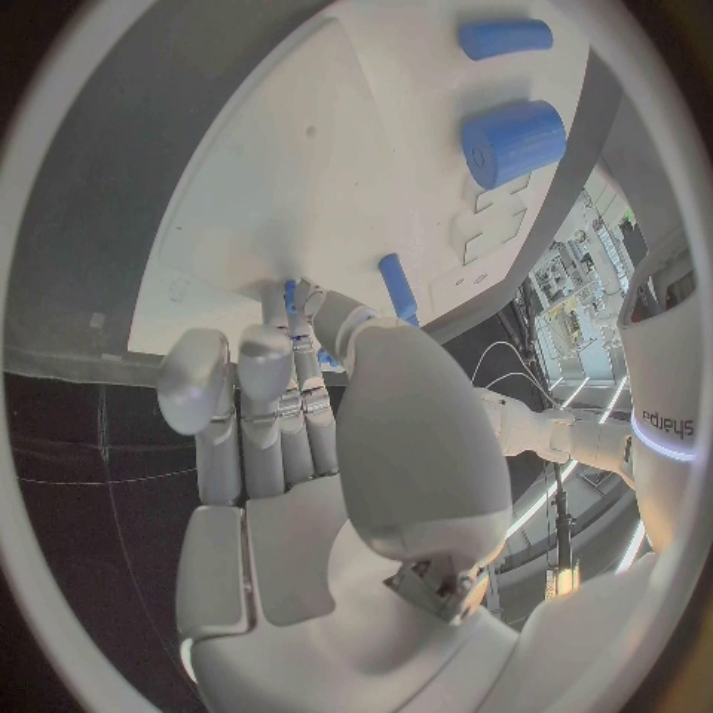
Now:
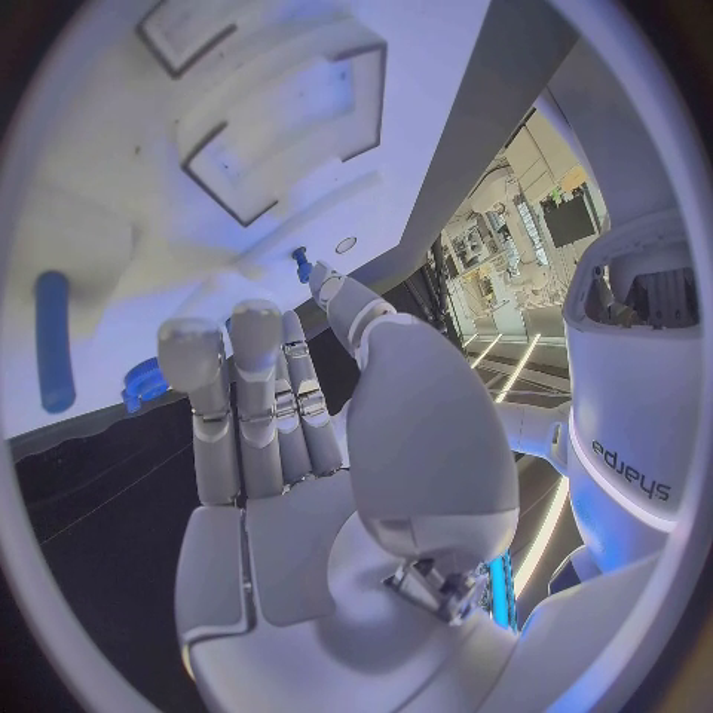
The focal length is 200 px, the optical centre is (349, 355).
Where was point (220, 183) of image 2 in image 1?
[467, 246]
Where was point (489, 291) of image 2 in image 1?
[575, 328]
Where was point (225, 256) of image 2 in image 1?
[431, 276]
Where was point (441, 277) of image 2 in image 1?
[530, 308]
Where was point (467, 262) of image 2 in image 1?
[551, 296]
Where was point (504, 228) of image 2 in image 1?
[587, 256]
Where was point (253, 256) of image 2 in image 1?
[440, 279]
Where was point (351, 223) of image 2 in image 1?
[484, 266]
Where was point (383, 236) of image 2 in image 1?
[496, 274]
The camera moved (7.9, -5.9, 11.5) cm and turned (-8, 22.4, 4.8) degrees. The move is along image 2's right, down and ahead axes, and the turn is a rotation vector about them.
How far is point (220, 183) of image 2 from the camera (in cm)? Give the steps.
Same point in image 1: (467, 246)
Lens distortion: too large to triangulate
Depth by eye ≈ 5.1 cm
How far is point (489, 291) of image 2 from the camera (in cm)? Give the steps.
Same point in image 1: (575, 328)
Lens distortion: too large to triangulate
Depth by eye ≈ 292.9 cm
